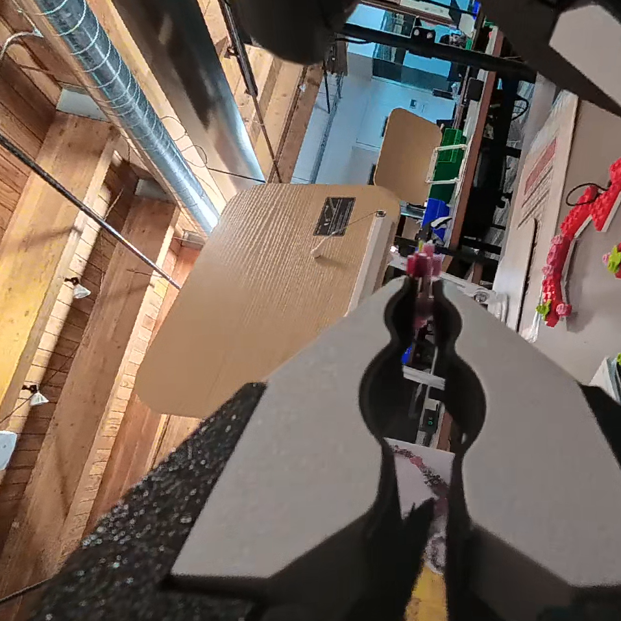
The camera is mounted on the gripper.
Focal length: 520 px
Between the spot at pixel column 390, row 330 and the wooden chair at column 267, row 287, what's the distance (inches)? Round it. 20 inches
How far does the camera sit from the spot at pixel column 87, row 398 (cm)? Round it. 482 centimeters
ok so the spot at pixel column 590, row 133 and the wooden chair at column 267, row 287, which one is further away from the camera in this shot the wooden chair at column 267, row 287
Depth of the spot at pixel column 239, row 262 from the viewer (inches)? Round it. 26 inches
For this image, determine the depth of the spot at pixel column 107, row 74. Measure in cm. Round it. 311 centimeters
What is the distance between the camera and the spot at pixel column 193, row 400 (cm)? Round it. 56 centimeters
